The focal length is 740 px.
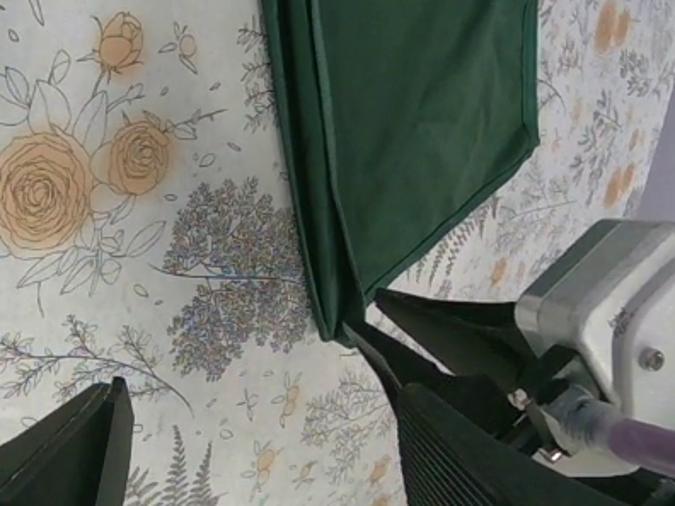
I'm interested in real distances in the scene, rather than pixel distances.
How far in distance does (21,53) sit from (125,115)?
0.043 meters

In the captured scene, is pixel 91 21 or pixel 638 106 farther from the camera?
pixel 638 106

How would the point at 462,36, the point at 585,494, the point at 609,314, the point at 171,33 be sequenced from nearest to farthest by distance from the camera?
the point at 585,494 → the point at 609,314 → the point at 171,33 → the point at 462,36

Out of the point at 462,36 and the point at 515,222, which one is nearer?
the point at 462,36

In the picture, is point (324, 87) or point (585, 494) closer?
point (585, 494)

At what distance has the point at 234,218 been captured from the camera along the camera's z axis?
30.7 centimetres

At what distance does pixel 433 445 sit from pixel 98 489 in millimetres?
56

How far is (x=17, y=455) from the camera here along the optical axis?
97mm

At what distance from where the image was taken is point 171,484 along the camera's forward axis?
31.6 cm

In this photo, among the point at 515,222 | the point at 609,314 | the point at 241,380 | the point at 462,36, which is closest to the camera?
the point at 609,314

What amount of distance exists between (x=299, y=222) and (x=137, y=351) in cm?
9.8

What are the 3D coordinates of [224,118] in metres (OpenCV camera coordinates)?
(-0.045, -0.052, 0.287)

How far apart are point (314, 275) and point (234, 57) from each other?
0.114 m

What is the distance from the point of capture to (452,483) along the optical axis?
0.103 m

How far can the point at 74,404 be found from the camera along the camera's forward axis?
4.85 inches

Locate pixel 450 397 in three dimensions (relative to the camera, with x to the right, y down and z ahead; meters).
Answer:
(0.036, 0.046, 0.235)

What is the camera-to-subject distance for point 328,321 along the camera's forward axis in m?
0.368

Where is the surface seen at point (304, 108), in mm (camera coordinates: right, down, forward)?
(-15, -60, 308)

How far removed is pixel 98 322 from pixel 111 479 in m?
0.143

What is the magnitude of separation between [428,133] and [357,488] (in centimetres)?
22.5

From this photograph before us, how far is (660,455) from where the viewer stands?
0.156 m

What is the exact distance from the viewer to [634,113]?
718mm

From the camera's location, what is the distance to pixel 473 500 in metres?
0.093
